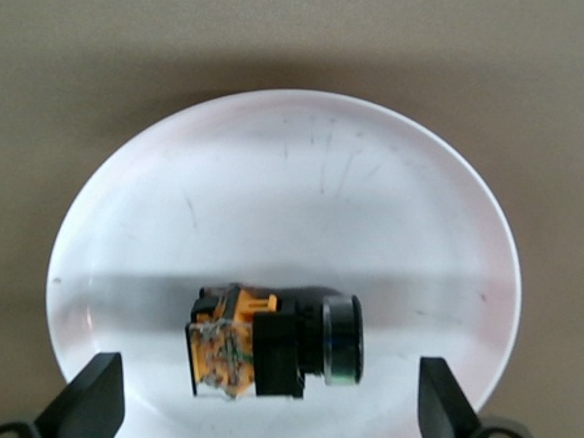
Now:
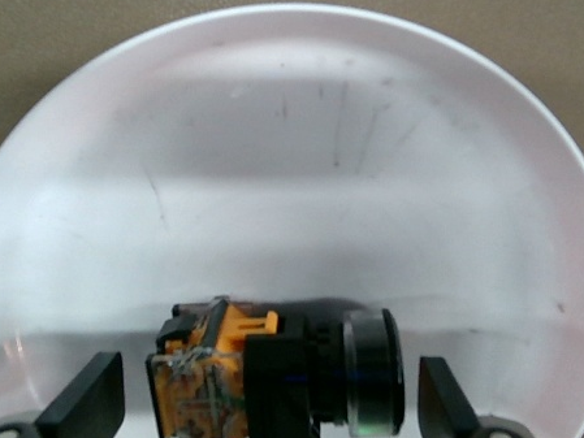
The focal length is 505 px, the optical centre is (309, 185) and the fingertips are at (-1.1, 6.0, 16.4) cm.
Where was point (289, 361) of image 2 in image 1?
[284, 331]
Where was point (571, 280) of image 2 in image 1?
[490, 279]
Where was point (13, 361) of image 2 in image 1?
[84, 326]
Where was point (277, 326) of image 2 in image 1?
[276, 306]
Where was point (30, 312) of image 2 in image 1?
[97, 290]
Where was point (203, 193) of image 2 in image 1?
[225, 208]
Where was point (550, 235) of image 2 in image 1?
[475, 246]
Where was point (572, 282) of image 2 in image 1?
[491, 281]
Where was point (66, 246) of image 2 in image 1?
[124, 243]
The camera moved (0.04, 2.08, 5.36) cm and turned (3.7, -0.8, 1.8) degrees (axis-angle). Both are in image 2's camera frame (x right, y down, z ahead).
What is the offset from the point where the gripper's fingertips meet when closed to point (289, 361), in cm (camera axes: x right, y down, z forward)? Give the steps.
Match in image 1: (284, 331)
Lens distortion: small
Without the rotation = (284, 331) rotated by (-3.7, 0.8, -1.8) degrees = (296, 368)
Disparity in x = 296 - 289 = 7 px, too small to triangulate
Estimated depth ~ 13.3 cm
Right of the camera = (x - centre x) * depth / focal length = (289 - 309) * 13.3 / 505 = -0.5 cm
Down from the camera = (y - centre y) * depth / focal length = (361 - 185) * 13.3 / 505 = 4.6 cm
From the fingertips = (right, down, depth) - fingertips = (-0.5, 4.6, 13.3) - (-1.1, 6.0, 16.4) = (0.6, -1.4, -3.1) cm
Between the fingers? maybe
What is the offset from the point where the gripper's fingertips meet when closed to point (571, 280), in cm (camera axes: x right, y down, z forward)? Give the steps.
Match in image 1: (490, 279)
Lens distortion: small
Without the rotation = (490, 279) rotated by (-3.7, 0.8, -1.8) degrees = (504, 308)
Disparity in x = 504 - 571 = -67 px
Pixels from centre = 504 - 309 = 195 px
Depth = (focal length * move right - pixels from centre * move ahead) / disparity = (505 * 0.04 - 195 * 5.36) / (-67) = (20.2 - 1045.2) / (-67) = -1025 / (-67) = 15.3 cm
Right of the camera = (x - centre x) * depth / focal length = (571 - 309) * 15.3 / 505 = 7.9 cm
Down from the camera = (y - centre y) * depth / focal length = (280 - 185) * 15.3 / 505 = 2.9 cm
From the fingertips = (right, down, depth) - fingertips = (7.9, 2.9, 15.3) - (-1.1, 6.0, 16.4) = (9.0, -3.1, -1.1) cm
Between the fingers? no
